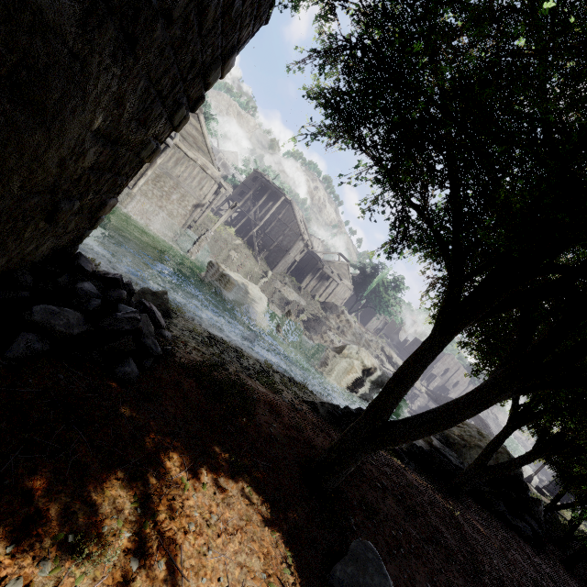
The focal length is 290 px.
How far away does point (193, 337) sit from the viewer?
341 inches

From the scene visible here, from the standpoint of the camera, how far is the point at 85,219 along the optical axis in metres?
4.97

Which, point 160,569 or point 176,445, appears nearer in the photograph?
point 160,569

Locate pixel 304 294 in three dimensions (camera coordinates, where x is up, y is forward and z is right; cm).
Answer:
(-21, 4456, 174)

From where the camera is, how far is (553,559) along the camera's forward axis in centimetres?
1275

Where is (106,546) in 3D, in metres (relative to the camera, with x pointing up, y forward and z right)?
(-2.02, 2.35, -1.50)

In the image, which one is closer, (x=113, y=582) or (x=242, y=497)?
(x=113, y=582)

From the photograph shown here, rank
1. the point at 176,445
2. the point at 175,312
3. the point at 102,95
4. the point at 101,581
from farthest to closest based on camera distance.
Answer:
1. the point at 175,312
2. the point at 176,445
3. the point at 102,95
4. the point at 101,581

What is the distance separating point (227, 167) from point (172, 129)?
81.0 m

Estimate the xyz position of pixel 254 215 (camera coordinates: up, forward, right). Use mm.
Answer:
(11437, 43312, -5752)

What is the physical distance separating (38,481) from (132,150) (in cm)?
423

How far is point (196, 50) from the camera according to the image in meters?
3.73

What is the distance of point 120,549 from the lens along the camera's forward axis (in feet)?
7.48

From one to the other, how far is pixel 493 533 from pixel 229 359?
434 inches

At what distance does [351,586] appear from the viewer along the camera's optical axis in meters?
3.56

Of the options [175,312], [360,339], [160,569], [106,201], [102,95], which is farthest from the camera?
[360,339]

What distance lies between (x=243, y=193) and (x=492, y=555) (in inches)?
1744

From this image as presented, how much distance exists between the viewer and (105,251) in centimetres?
1231

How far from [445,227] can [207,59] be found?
204 inches

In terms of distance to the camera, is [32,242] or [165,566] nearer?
[165,566]

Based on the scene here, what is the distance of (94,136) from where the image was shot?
313cm

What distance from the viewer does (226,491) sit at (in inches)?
141

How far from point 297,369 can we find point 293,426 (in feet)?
34.0
